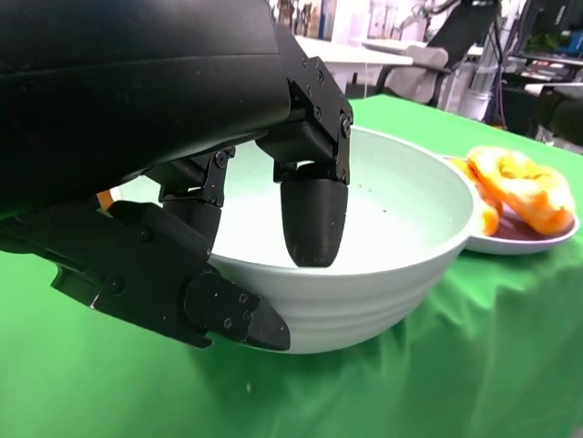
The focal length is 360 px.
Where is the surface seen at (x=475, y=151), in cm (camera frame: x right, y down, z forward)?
(17.7, -6.8, 35.4)

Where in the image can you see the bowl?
(401, 229)

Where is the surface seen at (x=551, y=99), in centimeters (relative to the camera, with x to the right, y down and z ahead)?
(16.0, -7.6, 22.2)

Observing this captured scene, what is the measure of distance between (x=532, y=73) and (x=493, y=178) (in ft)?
10.799

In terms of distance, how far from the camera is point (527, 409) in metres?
0.370

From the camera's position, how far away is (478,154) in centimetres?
34.7

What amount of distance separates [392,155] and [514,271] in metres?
0.148

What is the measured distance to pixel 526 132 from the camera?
2.419m

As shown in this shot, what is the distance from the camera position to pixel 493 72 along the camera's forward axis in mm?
2329

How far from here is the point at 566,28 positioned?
2664mm

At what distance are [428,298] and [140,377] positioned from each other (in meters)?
0.198

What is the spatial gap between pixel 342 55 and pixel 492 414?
4.144 feet

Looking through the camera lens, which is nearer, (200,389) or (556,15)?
(200,389)

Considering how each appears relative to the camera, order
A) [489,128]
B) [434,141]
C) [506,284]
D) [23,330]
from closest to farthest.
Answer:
[23,330]
[506,284]
[434,141]
[489,128]

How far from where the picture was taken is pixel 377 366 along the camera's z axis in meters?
0.216

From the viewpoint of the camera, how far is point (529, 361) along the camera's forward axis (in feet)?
1.091

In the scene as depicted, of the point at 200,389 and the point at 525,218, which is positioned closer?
the point at 200,389

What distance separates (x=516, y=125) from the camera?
7.986ft
